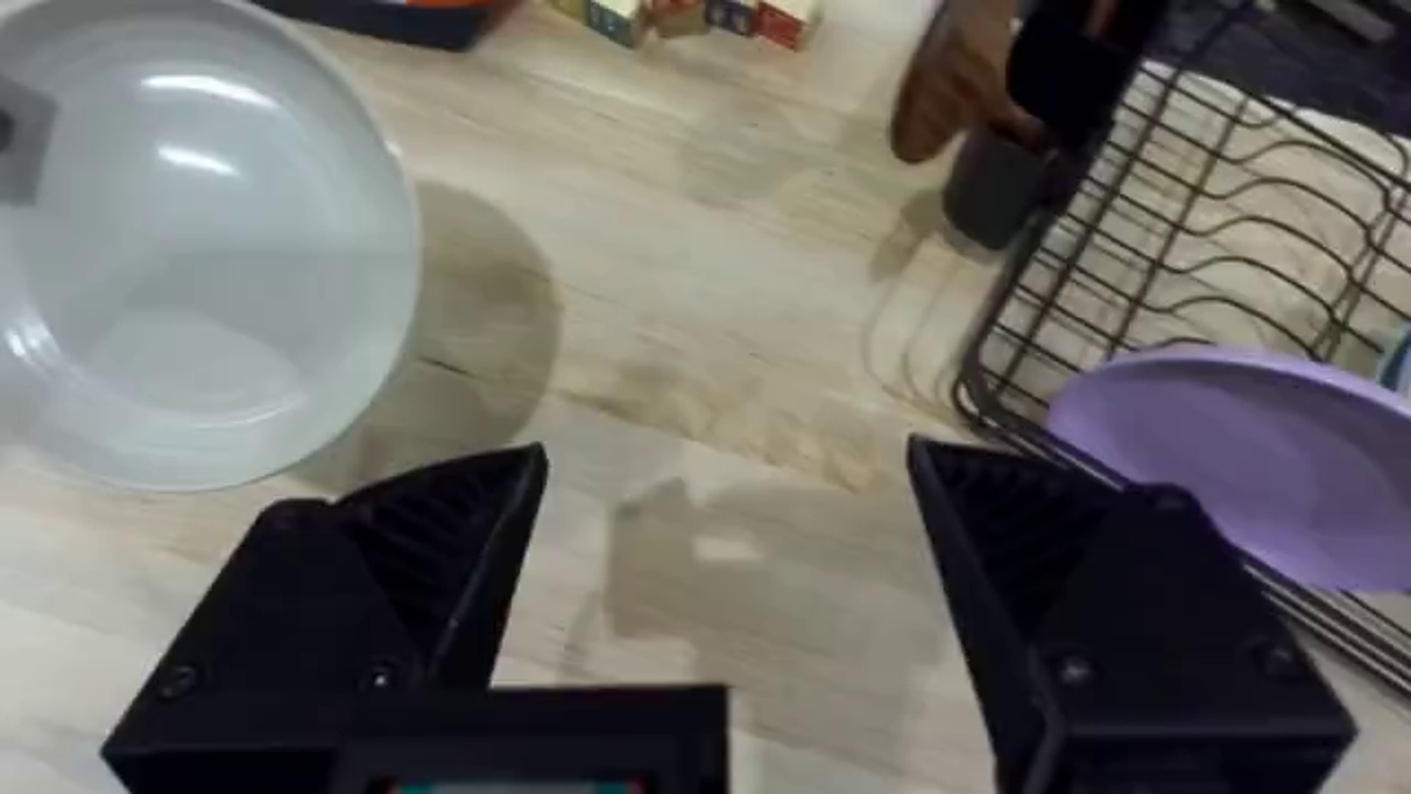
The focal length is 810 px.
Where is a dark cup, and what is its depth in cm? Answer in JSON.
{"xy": [1004, 188], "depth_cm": 38.4}
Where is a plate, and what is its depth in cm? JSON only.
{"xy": [190, 263], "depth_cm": 29.7}
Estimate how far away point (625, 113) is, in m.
0.480
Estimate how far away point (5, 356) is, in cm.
28.5
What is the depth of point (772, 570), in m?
0.435
